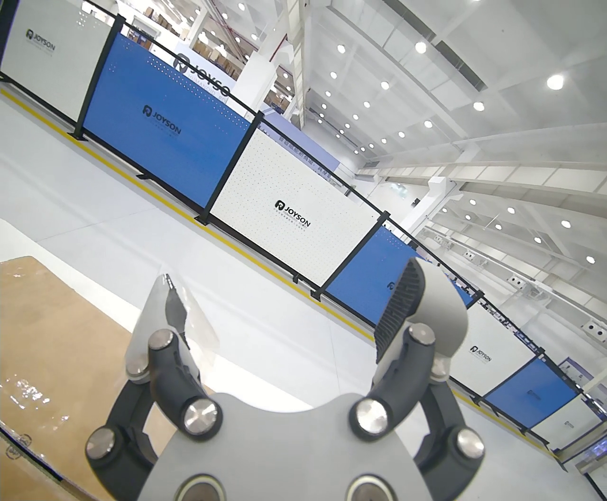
Camera-to-point [254, 336] range? Measure in m.
1.52
Tell me how far into the scene point [506, 341] sits, measured from the camera. Measure in m.
2.62
point [254, 268] or point [413, 318] nearer to camera
point [413, 318]
Are the camera and point [278, 280] separated by more than 1 m? Yes or no?
Yes.
Along the viewing direction, how far away is point [94, 31]? Measure in m.
1.65
Say the depth of point [254, 130]. Measure in m.
1.98
